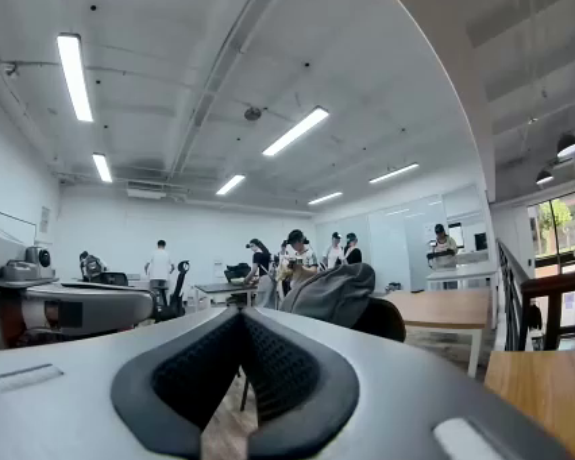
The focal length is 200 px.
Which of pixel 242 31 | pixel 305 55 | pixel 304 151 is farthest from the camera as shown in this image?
pixel 304 151

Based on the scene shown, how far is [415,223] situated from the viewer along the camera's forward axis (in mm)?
5174

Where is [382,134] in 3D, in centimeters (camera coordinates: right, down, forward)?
(226.3, -211.6, 435.4)

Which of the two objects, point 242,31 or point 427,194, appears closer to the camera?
point 242,31

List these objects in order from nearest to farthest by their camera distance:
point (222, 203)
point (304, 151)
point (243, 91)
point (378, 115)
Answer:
point (243, 91), point (378, 115), point (304, 151), point (222, 203)

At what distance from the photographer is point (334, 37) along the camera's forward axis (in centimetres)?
188.8

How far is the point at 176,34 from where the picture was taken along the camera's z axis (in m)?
1.35

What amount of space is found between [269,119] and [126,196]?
4.13m

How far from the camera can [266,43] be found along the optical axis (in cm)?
185.4

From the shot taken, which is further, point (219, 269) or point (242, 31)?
point (219, 269)

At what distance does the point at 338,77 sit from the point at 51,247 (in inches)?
270.13

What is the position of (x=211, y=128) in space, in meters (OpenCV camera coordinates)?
(-1.368, -1.885, 3.318)

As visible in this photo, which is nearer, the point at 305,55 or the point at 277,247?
the point at 305,55

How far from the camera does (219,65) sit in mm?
1898

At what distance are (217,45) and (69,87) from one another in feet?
5.38

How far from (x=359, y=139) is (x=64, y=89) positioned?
18.451ft

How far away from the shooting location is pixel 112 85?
1634mm

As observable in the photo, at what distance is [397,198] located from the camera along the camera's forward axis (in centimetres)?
559.6

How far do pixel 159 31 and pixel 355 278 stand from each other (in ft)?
8.78

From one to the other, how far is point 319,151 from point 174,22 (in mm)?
4085

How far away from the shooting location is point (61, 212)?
3.12 m

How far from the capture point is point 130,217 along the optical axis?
13.910 feet

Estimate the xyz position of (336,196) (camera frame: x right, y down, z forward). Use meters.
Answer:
(1.655, -1.094, 6.832)
